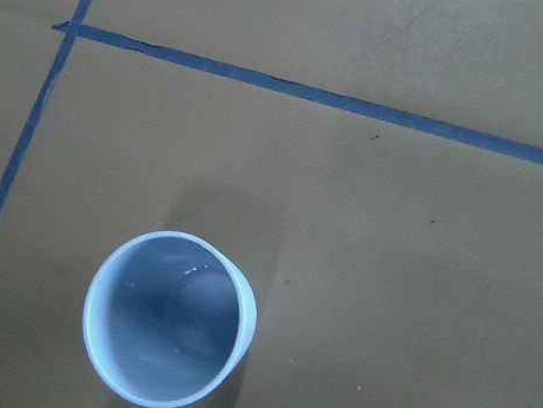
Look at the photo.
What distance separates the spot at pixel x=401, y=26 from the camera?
36.9 cm
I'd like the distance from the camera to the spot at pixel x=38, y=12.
40.8 cm
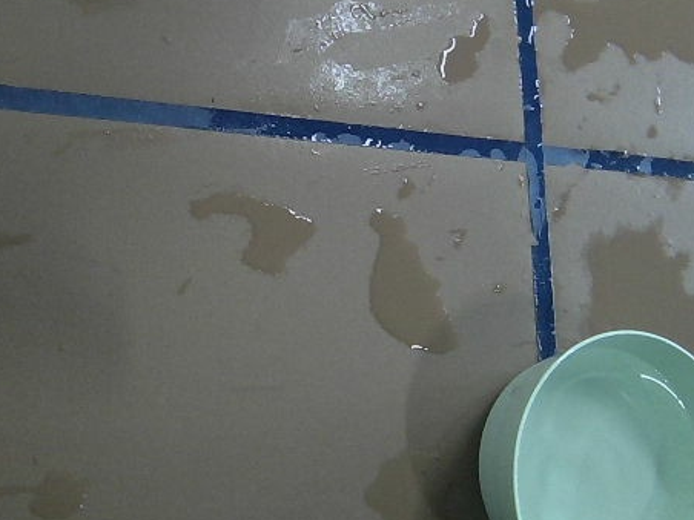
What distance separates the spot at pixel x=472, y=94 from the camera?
34.8 cm
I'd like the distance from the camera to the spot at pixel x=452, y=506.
31.1 cm
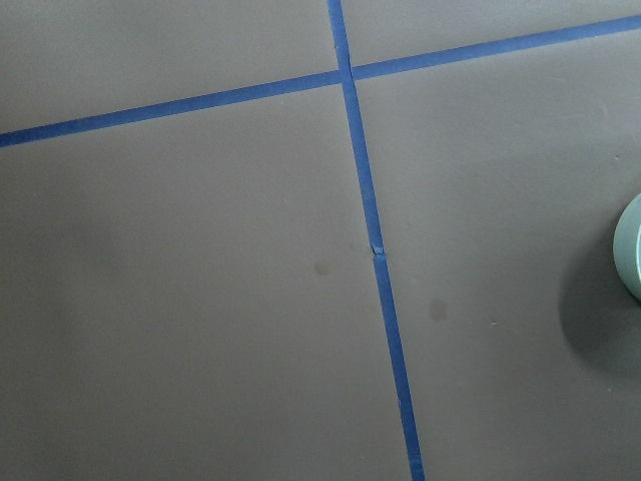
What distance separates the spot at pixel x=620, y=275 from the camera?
34.7 cm
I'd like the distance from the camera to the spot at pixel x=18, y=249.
34.9 cm
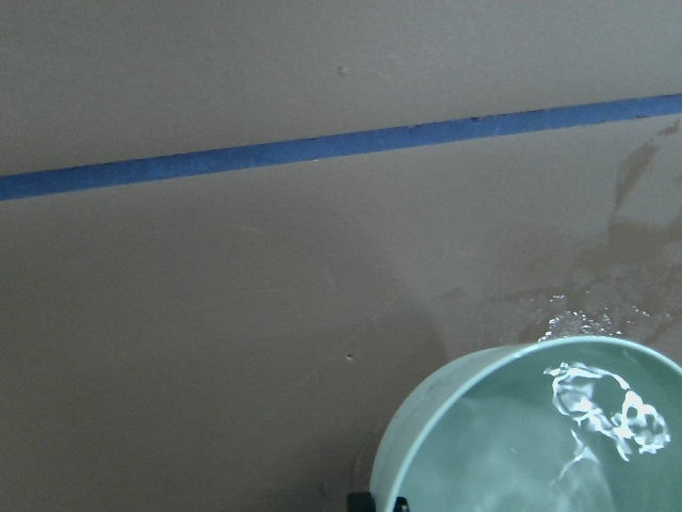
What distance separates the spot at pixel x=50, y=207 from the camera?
20.2 cm
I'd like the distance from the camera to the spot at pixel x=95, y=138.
20.3 cm
